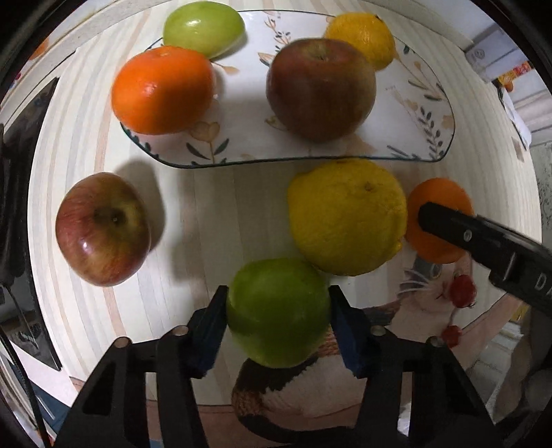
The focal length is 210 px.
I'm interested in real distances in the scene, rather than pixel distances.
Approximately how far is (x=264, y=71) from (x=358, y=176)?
0.118 m

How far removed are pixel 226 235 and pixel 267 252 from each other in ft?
0.094

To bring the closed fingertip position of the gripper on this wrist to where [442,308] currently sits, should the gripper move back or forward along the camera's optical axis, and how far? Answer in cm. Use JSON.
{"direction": "forward", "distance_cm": 2.2}

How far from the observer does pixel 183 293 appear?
5.10 inches

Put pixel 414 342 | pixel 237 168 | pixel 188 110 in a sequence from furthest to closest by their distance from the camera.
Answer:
pixel 237 168 > pixel 188 110 > pixel 414 342

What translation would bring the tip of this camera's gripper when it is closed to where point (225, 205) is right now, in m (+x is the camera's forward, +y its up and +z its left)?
(0.002, 0.053, 0.033)

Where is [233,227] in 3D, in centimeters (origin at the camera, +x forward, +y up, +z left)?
(13.3, 0.4, 2.8)

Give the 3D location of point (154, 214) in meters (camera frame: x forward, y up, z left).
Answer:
(0.127, 0.013, 0.084)

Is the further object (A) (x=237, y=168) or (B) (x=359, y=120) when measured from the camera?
(A) (x=237, y=168)

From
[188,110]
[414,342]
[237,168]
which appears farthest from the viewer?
[237,168]

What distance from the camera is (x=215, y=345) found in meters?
0.082

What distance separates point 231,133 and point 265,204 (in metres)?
0.052

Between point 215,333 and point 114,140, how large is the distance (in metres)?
0.164

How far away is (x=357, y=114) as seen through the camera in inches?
3.61

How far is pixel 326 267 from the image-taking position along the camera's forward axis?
97mm

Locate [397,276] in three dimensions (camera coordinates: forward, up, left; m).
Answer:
(0.146, -0.033, -0.095)

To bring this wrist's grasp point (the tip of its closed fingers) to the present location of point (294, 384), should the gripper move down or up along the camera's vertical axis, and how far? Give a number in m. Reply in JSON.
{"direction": "down", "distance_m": 0.086}

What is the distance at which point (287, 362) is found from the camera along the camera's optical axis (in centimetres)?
9.2

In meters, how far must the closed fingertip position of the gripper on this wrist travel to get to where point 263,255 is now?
0.023

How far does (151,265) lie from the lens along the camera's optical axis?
12.7 centimetres

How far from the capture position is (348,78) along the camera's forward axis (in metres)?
0.076

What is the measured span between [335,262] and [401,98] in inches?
6.56

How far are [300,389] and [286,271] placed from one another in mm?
119

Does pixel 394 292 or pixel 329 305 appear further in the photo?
pixel 394 292

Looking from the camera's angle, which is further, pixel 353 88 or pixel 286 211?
pixel 286 211

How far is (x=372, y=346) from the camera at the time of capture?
6.8cm

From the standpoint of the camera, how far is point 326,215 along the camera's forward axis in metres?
0.085
